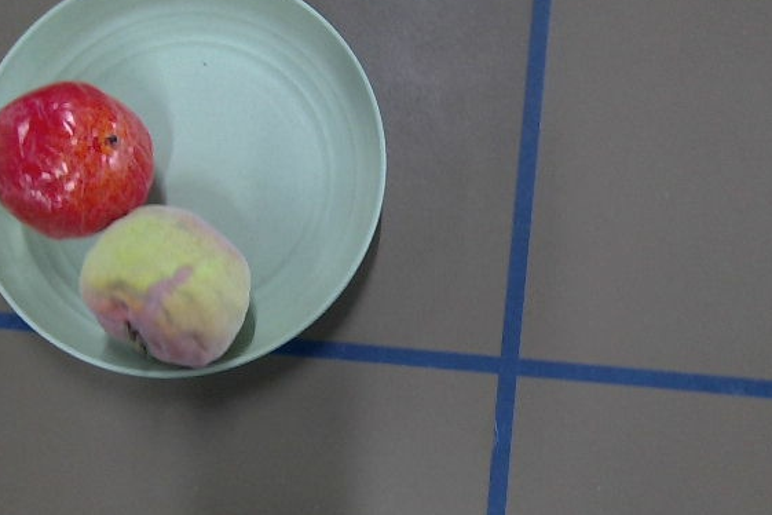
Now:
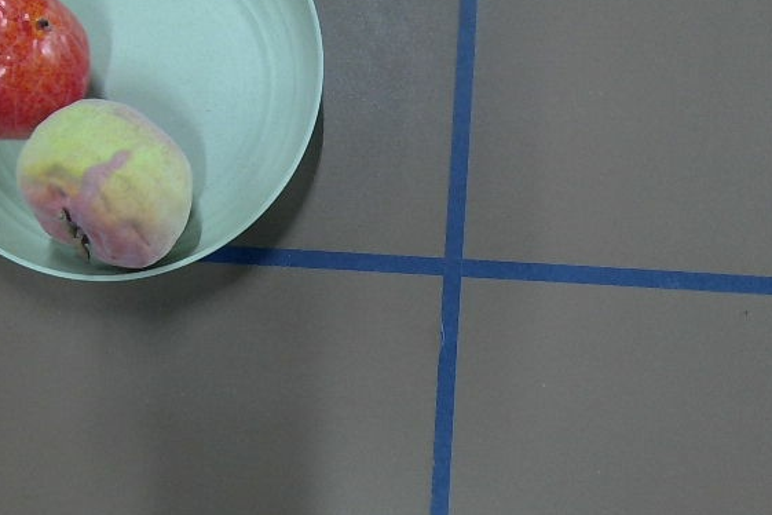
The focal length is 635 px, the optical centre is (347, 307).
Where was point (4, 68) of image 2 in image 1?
[74, 183]
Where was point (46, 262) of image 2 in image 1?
[100, 354]
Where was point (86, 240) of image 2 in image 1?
[145, 346]
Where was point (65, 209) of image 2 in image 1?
[127, 321]
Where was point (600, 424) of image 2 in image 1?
out of view
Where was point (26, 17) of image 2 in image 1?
[96, 134]
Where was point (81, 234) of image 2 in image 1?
[141, 340]
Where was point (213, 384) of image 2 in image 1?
[264, 478]
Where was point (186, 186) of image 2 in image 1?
[245, 292]
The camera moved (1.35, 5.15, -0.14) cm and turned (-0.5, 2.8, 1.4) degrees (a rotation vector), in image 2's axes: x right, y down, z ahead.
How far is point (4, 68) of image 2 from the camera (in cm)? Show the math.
Same point in image 1: (74, 183)
Lens distortion: small
Corrected for the turn = (74, 183) rotated by (0.5, -2.8, -1.4) degrees = (33, 182)
Parallax in y = 182 - 68 = 114 px
Pixels from centre = 182 - 307 = -125 px
Depth = (focal length · move down - pixels from centre · move ahead) / parallax = (635 · 5.15 - (-125) · (-0.14)) / 114 = (3270.25 - 17.5) / 114 = 3252.75 / 114 = 28.5 cm
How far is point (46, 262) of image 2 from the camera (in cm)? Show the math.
Same point in image 1: (100, 354)
Lens distortion: small
Corrected for the turn = (100, 354) rotated by (0.5, -2.8, -1.4) degrees = (65, 356)
Parallax in y = 356 - 262 = 94 px
Pixels from centre = 356 - 307 = 49 px
Depth = (focal length · move down - pixels from centre · move ahead) / parallax = (635 · 5.15 - 49 · (-0.14)) / 94 = (3270.25 - (-6.86)) / 94 = 3277.11 / 94 = 34.9 cm
